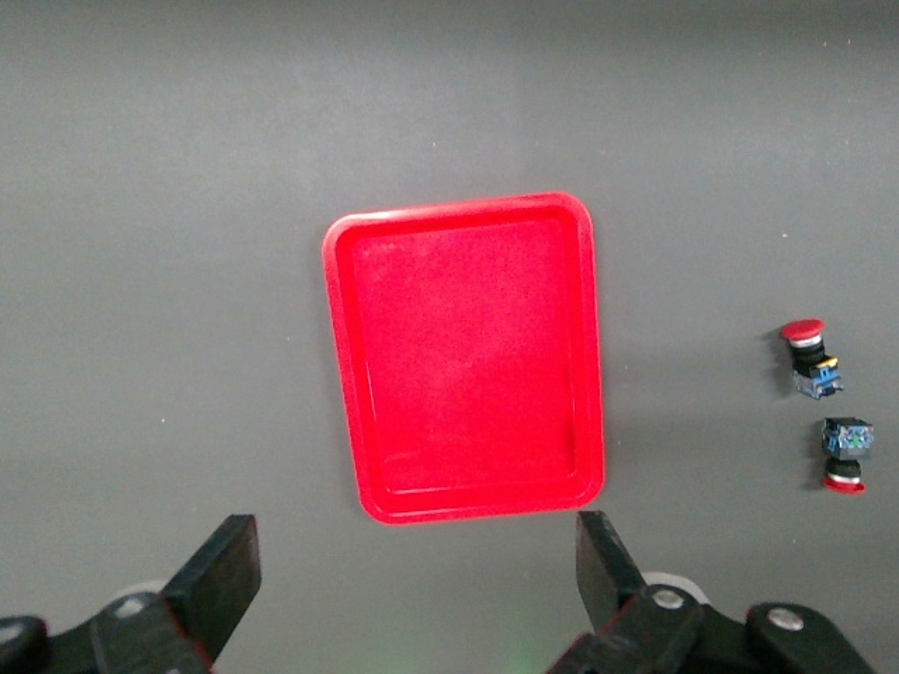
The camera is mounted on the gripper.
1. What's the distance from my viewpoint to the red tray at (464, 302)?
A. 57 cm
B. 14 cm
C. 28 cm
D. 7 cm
A.
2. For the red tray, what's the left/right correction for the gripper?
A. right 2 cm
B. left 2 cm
A.
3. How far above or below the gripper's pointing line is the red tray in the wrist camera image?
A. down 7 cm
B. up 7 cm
B.
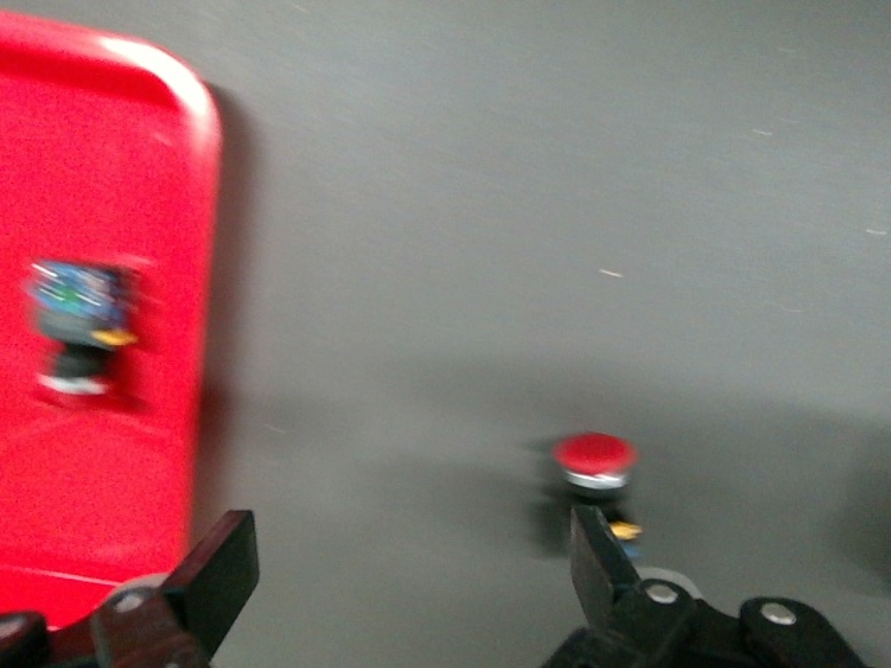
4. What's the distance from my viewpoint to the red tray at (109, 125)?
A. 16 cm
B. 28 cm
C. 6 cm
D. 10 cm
B.
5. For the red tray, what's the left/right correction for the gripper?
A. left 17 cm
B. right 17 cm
A.
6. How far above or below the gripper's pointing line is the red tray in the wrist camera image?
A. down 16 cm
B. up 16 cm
B.
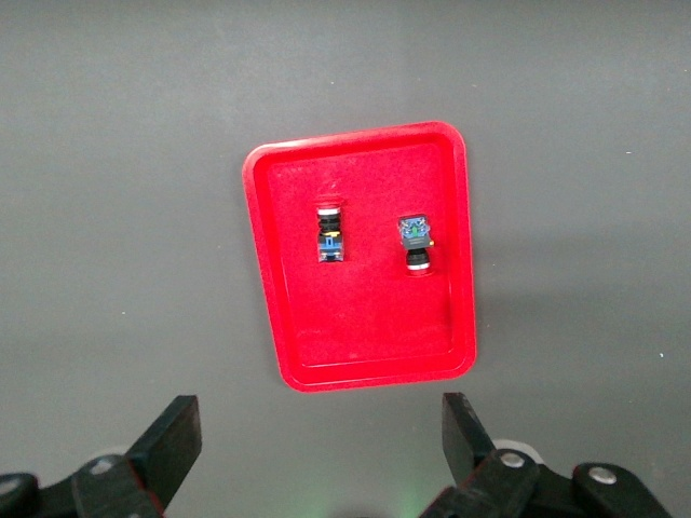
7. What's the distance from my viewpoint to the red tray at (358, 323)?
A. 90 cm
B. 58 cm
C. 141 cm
B.
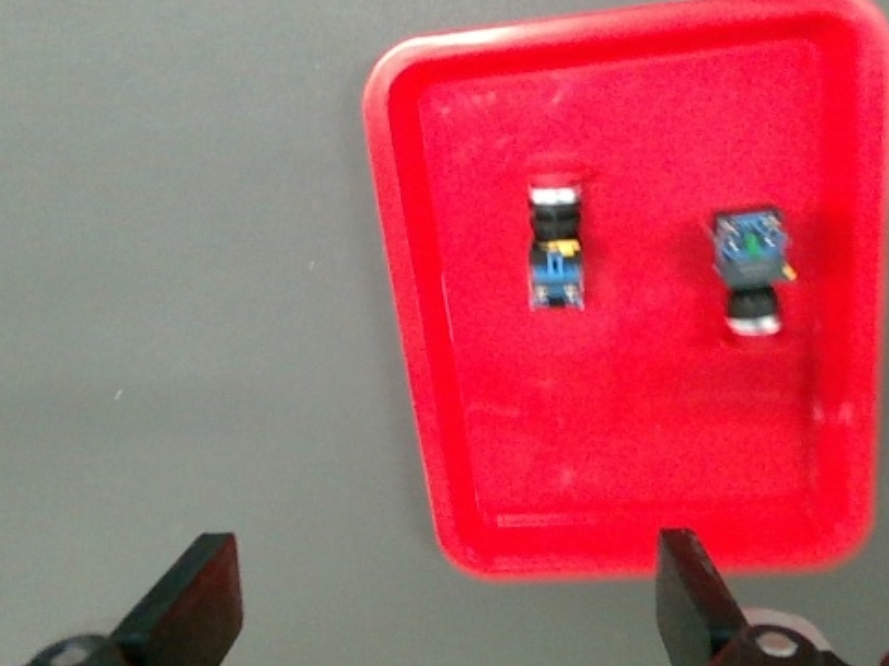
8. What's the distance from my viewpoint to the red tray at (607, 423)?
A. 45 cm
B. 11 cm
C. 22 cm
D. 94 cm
A.
